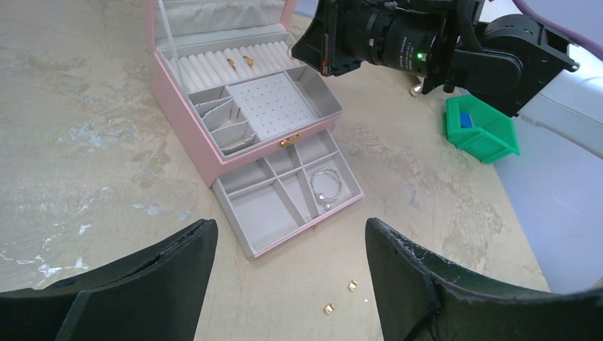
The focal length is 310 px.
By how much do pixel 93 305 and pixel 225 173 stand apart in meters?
0.379

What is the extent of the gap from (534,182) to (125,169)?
876mm

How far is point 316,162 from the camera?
1.628 feet

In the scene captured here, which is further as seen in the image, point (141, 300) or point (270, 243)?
point (270, 243)

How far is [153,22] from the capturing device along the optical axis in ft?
1.176

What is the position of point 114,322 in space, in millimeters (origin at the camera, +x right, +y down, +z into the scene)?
(-43, 33, 68)

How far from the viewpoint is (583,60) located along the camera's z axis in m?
0.235

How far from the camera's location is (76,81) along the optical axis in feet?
1.306

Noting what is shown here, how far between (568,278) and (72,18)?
3.517 ft

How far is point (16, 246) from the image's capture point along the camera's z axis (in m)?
0.305

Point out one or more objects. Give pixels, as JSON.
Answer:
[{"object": "silvery bracelet", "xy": [327, 186]}]

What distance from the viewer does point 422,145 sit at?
69.7cm

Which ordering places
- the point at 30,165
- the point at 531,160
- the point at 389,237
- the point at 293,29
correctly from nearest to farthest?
the point at 389,237
the point at 30,165
the point at 293,29
the point at 531,160

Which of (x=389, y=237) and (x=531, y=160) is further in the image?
(x=531, y=160)

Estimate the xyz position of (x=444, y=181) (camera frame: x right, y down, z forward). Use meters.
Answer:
(0.308, 0.018, 0.679)

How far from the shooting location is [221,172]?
382 mm

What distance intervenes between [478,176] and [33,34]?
2.905 ft

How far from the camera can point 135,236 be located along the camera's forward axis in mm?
357
